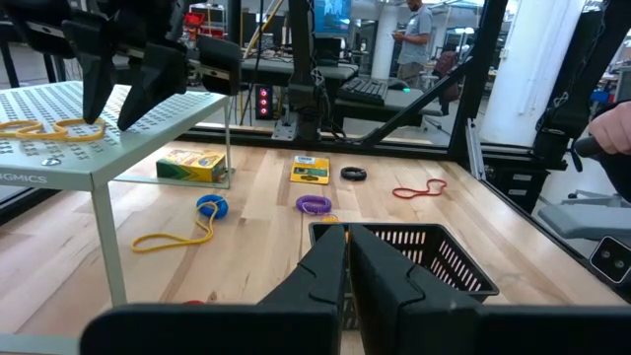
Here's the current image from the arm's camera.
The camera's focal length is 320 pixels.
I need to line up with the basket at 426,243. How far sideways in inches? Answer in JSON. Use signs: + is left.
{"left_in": -4.6}
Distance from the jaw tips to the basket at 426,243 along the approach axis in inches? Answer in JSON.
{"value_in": 9.1}
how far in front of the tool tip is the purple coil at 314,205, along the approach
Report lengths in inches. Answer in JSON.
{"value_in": 14.1}
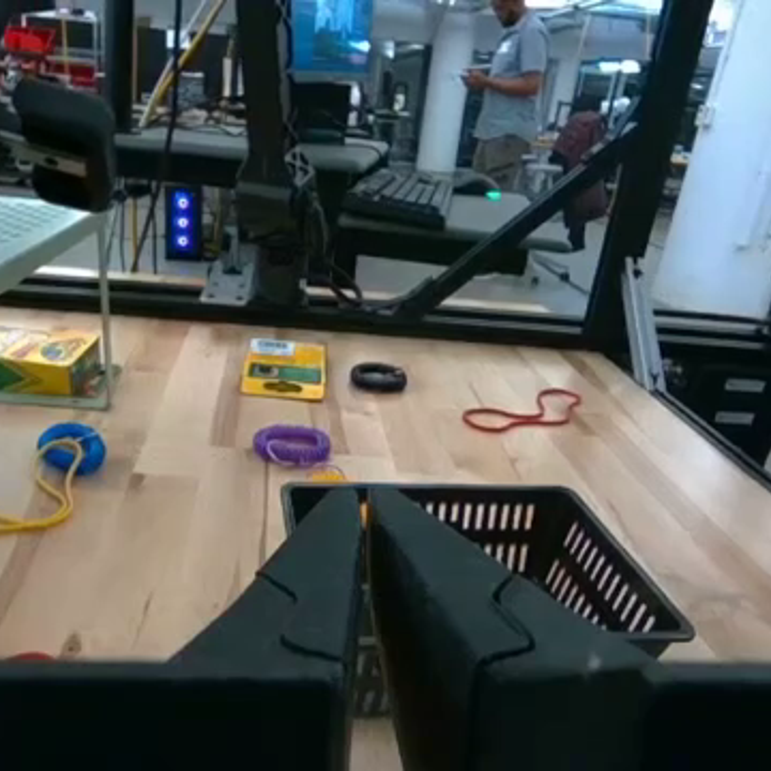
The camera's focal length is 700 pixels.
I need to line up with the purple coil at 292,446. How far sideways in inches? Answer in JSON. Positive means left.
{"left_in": 0.7}
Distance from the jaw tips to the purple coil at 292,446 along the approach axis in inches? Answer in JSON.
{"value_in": 14.1}
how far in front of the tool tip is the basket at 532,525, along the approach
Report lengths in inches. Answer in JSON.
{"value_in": 9.1}
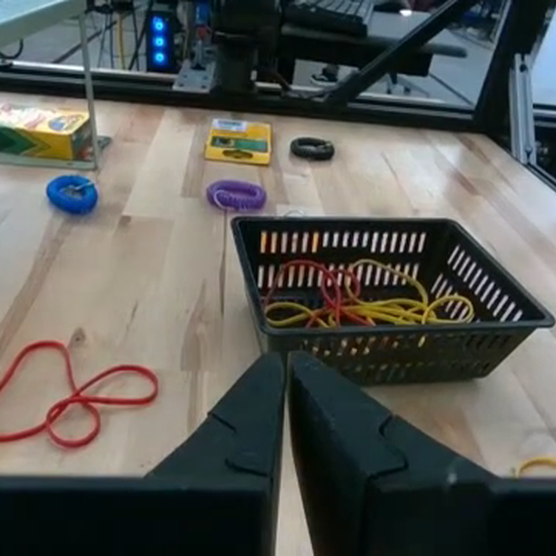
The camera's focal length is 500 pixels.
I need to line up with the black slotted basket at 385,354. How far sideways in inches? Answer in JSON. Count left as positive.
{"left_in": -2.5}
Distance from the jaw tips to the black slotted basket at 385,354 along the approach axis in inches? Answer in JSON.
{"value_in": 5.3}
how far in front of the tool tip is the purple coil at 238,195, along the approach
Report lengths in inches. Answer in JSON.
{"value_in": 14.5}
